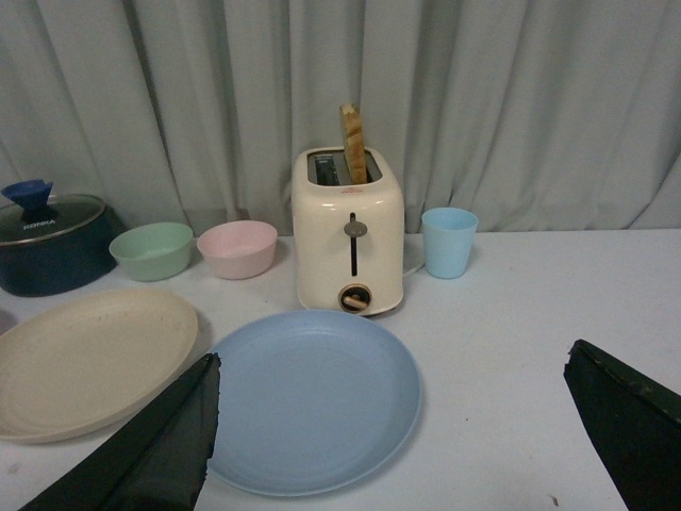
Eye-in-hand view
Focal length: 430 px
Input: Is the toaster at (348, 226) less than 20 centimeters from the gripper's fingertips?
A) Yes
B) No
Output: B
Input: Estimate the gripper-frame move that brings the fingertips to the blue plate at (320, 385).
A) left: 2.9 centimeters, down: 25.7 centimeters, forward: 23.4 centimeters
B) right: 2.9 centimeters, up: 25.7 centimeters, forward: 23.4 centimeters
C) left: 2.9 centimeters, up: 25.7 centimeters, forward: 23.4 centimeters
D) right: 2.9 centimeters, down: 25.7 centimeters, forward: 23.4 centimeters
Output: A
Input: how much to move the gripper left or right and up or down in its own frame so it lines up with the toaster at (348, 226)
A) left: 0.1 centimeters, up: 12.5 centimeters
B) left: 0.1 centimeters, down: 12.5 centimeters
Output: B
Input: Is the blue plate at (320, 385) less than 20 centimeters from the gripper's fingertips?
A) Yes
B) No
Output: B
